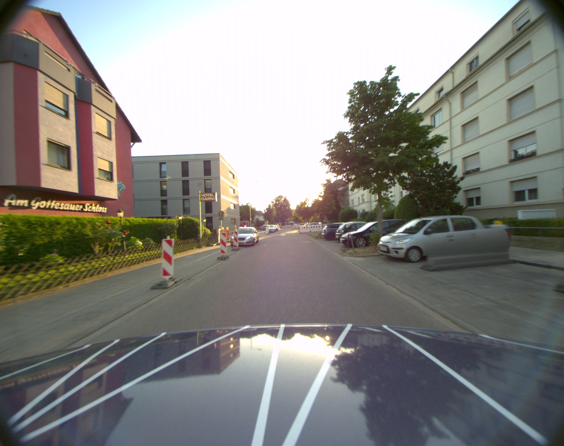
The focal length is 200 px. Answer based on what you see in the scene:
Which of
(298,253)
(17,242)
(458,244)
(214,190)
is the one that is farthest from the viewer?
(214,190)

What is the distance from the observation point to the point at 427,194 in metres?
16.6

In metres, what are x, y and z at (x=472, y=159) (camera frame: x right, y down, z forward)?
(16.86, -5.81, 17.67)

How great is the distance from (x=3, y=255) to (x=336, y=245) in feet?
47.3

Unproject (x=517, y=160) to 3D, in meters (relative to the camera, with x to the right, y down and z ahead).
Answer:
(16.63, -4.58, 14.04)

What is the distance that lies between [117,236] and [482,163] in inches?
1019

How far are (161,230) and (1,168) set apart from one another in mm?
7171

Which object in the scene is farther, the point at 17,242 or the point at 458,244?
the point at 17,242

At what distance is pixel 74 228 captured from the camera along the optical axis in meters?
8.53

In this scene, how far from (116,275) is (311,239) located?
15700mm

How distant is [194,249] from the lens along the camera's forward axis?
13040 millimetres

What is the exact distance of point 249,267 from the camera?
7.92 m

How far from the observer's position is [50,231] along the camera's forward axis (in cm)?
767

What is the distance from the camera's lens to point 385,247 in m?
7.23

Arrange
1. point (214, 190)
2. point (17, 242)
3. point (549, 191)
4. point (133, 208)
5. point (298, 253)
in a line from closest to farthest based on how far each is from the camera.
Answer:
point (17, 242) < point (298, 253) < point (549, 191) < point (133, 208) < point (214, 190)

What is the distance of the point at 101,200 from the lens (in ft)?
43.9

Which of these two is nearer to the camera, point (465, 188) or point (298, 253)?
point (298, 253)

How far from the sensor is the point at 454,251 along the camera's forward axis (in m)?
5.74

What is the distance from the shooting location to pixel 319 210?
22152 mm

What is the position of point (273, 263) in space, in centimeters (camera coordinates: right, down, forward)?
(-41, 162, 840)

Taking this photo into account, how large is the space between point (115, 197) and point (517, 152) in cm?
2886

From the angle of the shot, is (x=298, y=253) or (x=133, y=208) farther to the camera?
(x=133, y=208)

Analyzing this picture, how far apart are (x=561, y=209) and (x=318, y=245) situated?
14510 millimetres
